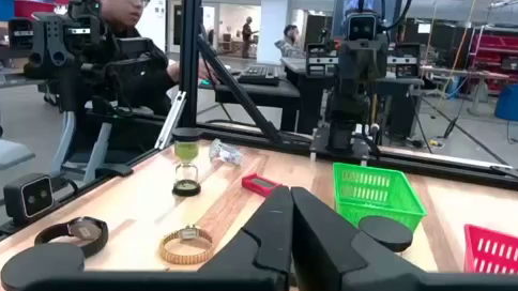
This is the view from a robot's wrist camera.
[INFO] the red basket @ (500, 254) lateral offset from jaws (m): 0.27 to the right
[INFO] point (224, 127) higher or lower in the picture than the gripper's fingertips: higher
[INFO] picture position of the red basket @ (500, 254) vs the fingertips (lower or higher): lower
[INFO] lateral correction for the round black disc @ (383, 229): right
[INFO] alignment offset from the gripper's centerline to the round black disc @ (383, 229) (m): 0.10 to the right, then 0.12 down
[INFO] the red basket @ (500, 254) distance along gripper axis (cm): 23
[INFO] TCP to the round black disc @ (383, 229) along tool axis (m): 0.16
